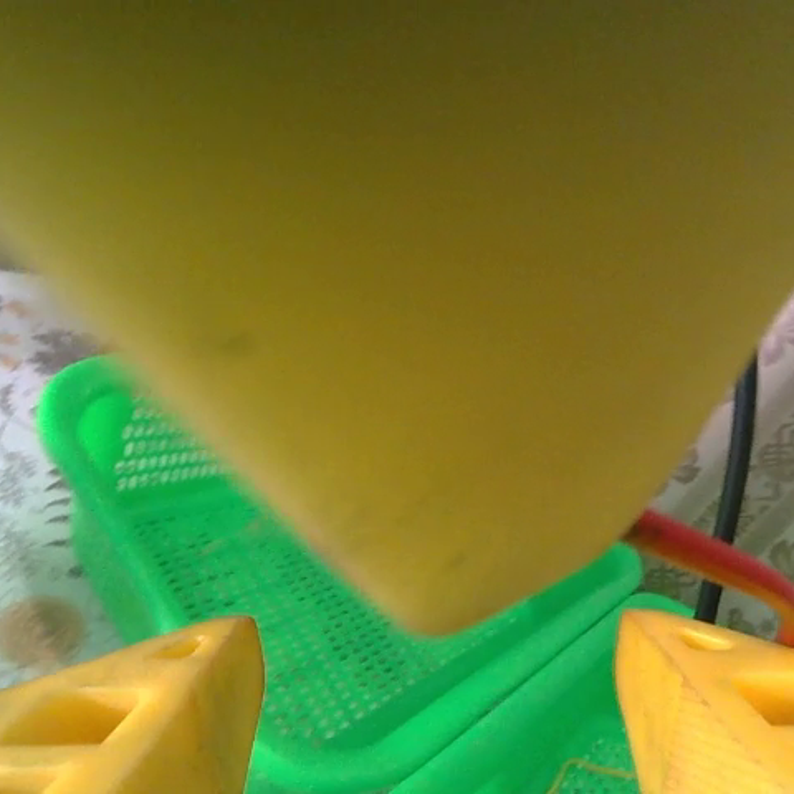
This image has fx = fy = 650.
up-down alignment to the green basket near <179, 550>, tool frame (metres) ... down by 0.181
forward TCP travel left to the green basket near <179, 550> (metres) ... 0.250
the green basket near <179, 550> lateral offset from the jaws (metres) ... left by 0.154
